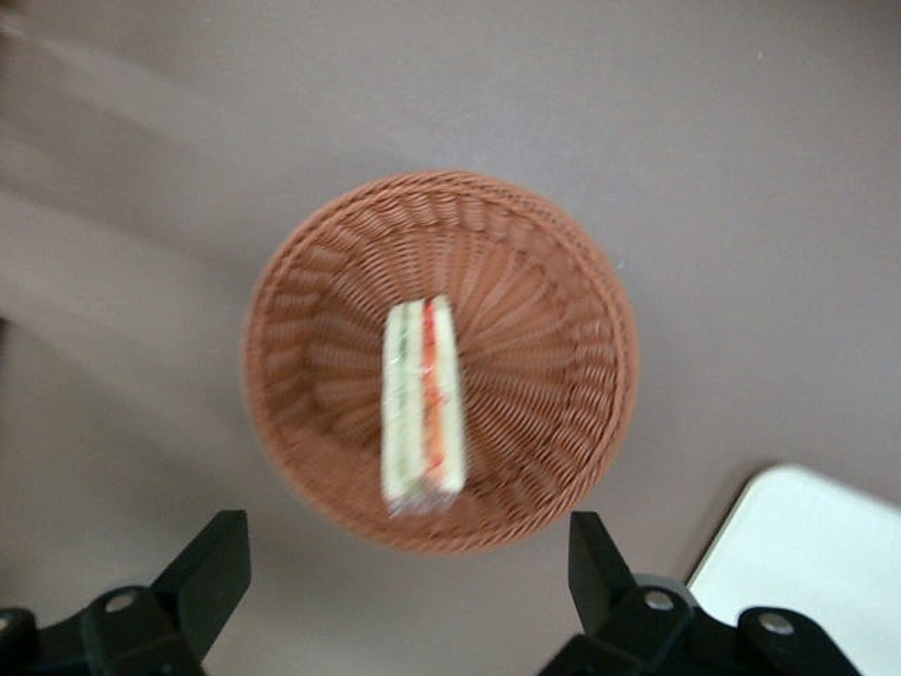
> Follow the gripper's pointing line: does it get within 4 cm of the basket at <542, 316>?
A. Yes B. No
B
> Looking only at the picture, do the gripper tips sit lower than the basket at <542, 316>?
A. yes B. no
A
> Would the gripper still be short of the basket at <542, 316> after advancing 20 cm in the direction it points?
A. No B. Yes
B
